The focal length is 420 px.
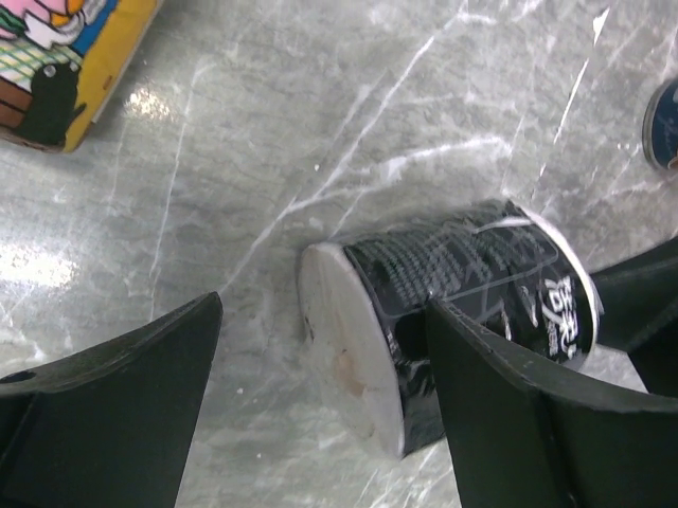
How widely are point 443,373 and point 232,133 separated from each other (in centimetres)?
14.1

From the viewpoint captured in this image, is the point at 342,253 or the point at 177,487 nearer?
the point at 177,487

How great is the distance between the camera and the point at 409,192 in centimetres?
24.2

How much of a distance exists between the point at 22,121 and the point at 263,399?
174 mm

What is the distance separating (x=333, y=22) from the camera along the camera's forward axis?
202mm

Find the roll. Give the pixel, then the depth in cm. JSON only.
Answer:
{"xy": [466, 275], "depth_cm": 16.4}

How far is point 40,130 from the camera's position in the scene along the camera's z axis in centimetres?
10.8

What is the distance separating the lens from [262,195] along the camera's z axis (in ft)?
0.673

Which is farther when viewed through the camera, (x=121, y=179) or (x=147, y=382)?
(x=121, y=179)

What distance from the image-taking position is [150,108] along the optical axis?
0.578ft

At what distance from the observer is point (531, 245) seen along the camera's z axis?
180mm

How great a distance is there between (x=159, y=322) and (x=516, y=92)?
25.1cm

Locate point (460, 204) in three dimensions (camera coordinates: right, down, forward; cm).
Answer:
(7.7, -3.3, 26.0)

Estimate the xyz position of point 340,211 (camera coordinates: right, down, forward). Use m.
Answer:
(0.002, -0.025, 0.225)

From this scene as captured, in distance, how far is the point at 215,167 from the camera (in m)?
0.193

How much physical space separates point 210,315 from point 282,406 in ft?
0.377

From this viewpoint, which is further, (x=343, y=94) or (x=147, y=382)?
(x=343, y=94)

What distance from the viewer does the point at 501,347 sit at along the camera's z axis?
0.096 m
